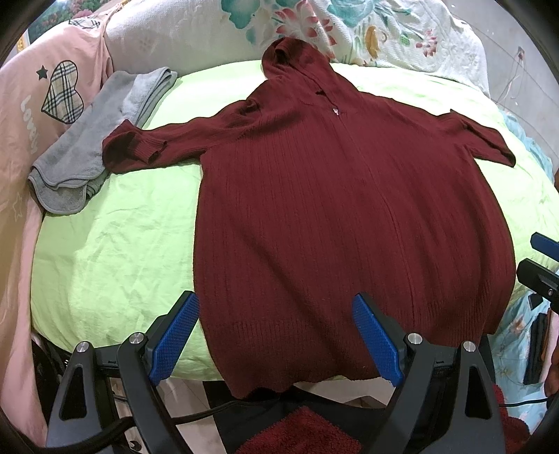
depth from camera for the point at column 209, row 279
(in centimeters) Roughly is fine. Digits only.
19

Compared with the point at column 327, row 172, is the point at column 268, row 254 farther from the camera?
No.

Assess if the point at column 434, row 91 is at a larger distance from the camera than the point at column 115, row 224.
Yes.

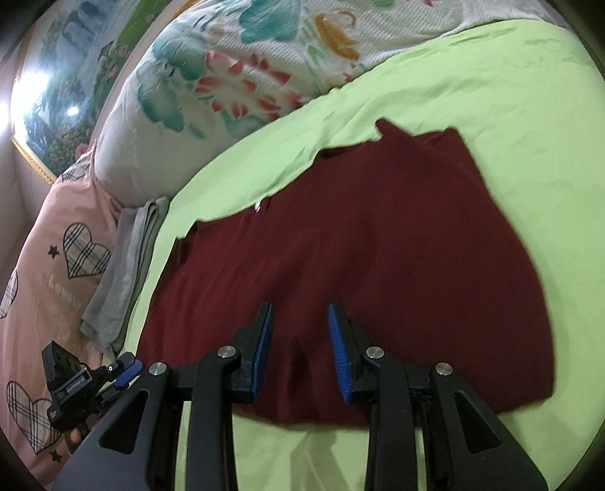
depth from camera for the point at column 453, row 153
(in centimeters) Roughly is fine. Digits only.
15

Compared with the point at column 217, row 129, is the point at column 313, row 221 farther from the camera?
No.

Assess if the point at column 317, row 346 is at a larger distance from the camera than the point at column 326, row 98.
No.

